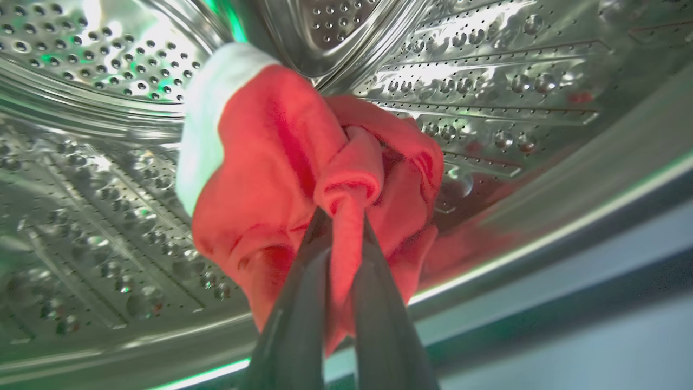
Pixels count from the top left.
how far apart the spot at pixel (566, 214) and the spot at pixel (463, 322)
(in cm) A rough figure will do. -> ~7 cm
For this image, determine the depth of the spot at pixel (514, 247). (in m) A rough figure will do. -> ~0.12 m
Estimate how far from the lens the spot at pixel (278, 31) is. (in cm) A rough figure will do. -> ~32 cm
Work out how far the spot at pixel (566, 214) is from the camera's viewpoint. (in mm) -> ~116 mm
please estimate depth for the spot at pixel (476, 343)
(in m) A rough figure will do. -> ~0.12 m
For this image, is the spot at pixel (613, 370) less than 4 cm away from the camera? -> no
